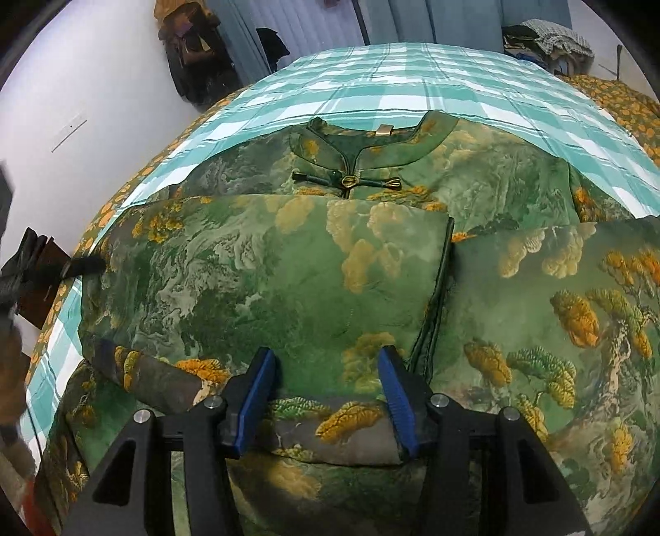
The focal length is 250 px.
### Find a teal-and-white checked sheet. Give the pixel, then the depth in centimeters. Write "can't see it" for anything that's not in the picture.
(413, 94), 32.8 centimeters

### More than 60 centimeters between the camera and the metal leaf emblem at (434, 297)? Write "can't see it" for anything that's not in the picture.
can't see it

